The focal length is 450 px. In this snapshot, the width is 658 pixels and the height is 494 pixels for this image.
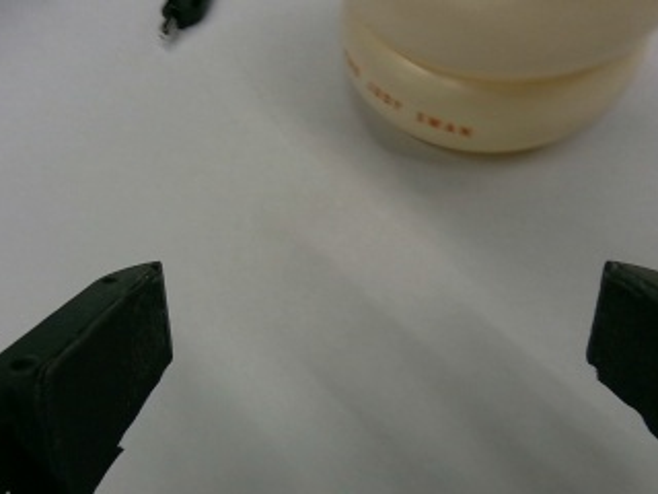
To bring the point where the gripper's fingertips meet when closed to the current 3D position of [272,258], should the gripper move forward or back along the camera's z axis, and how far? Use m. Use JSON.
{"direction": "forward", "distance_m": 0.035}

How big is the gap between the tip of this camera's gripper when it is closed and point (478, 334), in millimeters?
42

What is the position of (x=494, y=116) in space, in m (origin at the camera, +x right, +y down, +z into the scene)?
(0.049, -0.038, 0.130)

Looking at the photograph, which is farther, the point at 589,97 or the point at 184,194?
the point at 184,194

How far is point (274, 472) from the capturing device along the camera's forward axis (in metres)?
0.121

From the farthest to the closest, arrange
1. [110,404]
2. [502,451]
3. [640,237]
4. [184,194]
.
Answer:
1. [184,194]
2. [640,237]
3. [502,451]
4. [110,404]

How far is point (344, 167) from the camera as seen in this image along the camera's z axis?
6.27 inches

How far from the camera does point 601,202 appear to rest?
0.144 m

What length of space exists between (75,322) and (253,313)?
0.242ft

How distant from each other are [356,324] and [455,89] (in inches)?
2.94

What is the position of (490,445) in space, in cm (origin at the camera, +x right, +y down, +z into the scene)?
(4.3, 5.3, 11.8)

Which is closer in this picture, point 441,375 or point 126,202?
point 441,375

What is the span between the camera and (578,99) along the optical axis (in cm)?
12.8

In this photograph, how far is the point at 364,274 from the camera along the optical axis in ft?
0.464

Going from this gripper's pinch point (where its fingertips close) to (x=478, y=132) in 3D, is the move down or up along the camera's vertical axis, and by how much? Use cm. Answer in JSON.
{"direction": "up", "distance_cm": 4.1}

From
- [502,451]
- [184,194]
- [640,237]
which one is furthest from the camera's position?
[184,194]

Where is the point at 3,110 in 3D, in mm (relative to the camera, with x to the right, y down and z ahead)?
(-137, -57, 188)

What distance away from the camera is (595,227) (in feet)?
0.462

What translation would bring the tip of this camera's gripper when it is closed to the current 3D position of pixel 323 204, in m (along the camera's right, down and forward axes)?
(-0.012, -0.021, 0.042)

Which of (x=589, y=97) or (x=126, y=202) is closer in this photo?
(x=589, y=97)

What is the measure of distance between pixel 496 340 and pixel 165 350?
91 mm

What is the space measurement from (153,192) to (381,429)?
0.369 feet

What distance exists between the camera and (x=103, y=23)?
20.5 cm

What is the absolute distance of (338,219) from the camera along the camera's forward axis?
5.94 inches

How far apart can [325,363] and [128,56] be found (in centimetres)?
15.8

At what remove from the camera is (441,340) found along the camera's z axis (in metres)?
0.131

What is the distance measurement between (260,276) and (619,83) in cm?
12.6
